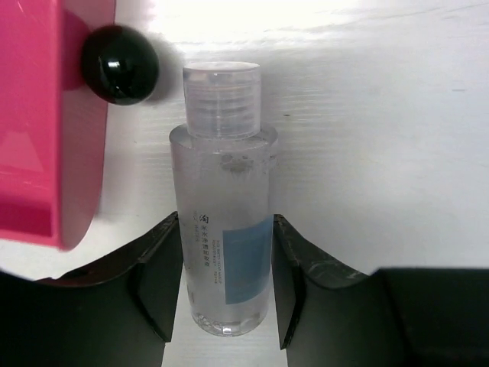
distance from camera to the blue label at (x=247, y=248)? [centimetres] 13.0 centimetres.
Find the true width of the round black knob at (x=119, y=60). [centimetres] 2.7 centimetres.
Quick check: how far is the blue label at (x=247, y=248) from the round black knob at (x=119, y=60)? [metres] 0.088 metres.
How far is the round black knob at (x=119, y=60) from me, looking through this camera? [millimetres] 105 millimetres.
